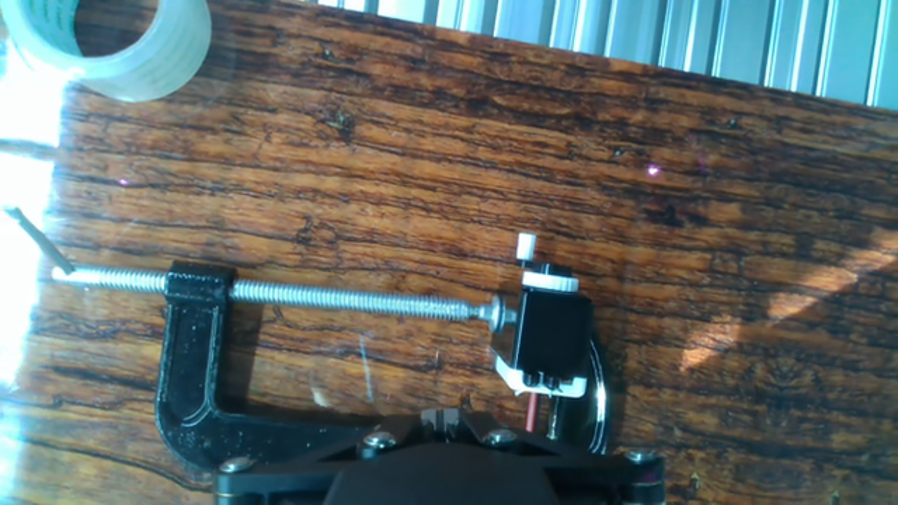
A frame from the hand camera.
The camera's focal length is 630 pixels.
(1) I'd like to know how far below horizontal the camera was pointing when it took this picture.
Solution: About 86 deg
